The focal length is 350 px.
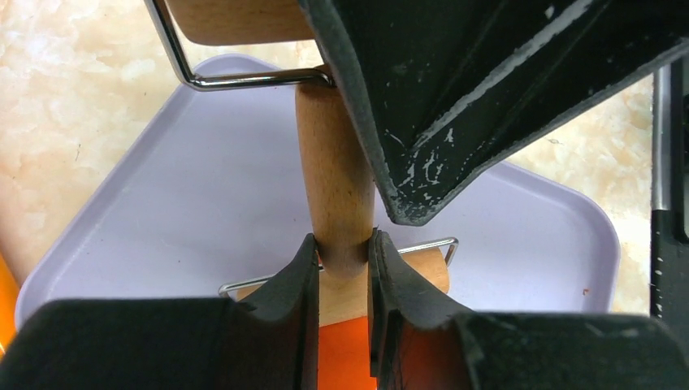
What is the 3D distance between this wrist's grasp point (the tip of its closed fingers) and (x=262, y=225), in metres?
0.11

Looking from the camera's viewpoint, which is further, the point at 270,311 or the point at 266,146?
the point at 266,146

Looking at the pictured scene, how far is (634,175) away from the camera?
0.28m

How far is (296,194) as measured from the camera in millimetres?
251

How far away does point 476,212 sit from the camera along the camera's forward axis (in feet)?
0.86

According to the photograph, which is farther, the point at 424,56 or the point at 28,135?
the point at 28,135

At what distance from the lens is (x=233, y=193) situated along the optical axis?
24.8 cm

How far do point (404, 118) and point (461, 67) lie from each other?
15 mm

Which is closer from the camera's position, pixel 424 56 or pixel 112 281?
pixel 424 56

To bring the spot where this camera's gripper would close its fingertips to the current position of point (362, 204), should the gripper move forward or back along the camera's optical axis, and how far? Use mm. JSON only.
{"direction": "back", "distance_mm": 28}

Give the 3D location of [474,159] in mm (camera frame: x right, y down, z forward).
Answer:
(32, -9, 90)

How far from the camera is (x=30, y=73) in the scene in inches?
9.92

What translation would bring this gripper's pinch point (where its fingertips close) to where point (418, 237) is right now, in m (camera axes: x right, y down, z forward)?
(0.049, 0.011, 0.105)

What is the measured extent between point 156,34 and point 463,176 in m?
0.28

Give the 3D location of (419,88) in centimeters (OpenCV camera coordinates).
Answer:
(1.4, -2.2, 7.1)

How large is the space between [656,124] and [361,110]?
339 millimetres

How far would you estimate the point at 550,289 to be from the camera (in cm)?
25.6

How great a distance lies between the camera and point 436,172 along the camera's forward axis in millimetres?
90

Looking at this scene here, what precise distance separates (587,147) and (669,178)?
7.0 cm

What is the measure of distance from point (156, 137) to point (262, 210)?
0.09 m

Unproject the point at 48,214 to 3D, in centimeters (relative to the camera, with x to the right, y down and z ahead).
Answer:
(-20.5, 1.3, 23.6)

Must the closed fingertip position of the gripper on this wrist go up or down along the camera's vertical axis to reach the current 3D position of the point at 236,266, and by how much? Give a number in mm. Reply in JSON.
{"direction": "down", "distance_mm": 30}

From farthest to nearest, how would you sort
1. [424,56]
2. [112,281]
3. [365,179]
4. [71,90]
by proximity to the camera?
[71,90] > [112,281] > [365,179] > [424,56]

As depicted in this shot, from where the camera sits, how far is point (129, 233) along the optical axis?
23.7 cm

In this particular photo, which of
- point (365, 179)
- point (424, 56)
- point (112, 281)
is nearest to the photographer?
point (424, 56)

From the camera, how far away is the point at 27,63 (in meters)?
0.25

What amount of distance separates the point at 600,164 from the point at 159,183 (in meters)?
0.34
